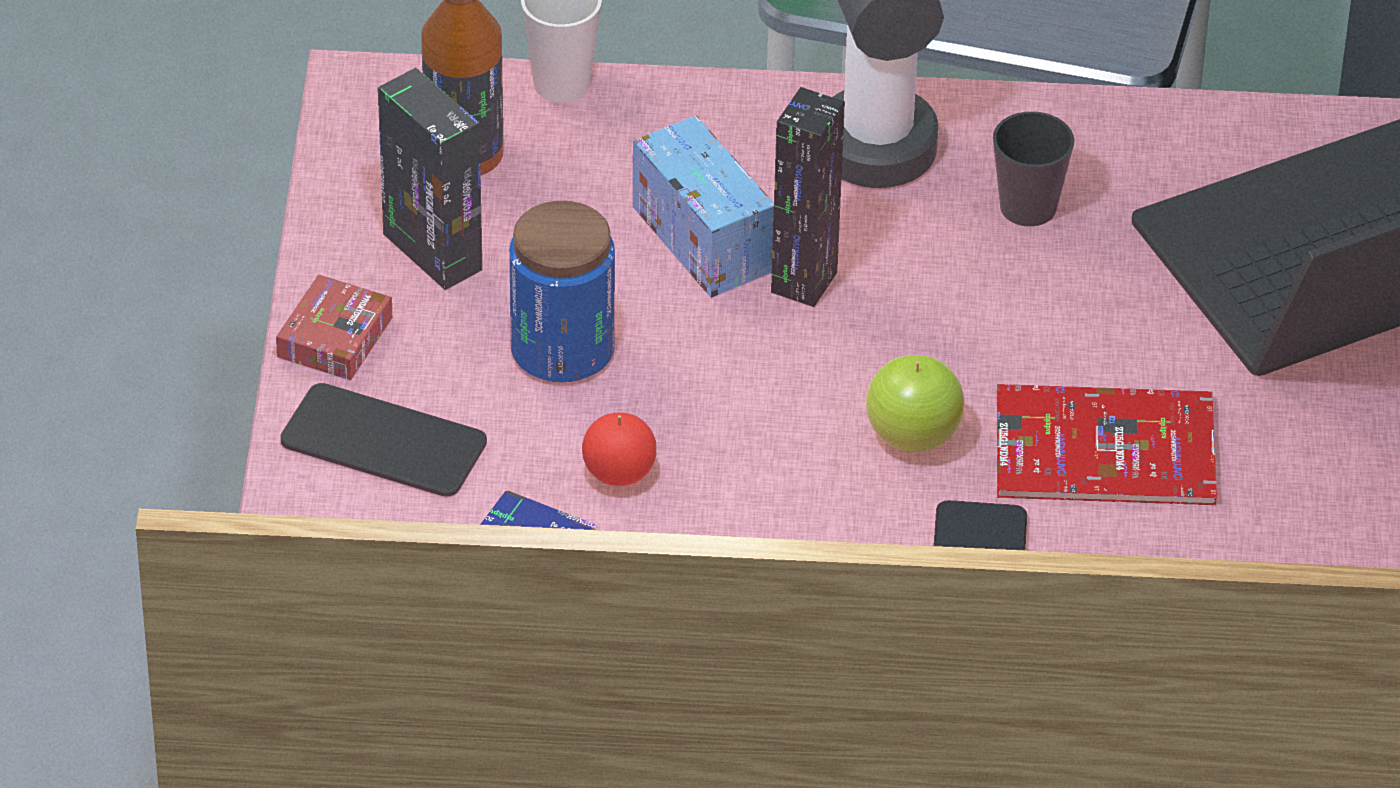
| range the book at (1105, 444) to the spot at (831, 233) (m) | 0.30 |
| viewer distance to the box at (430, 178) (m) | 4.59 |
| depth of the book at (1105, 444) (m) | 4.54 |
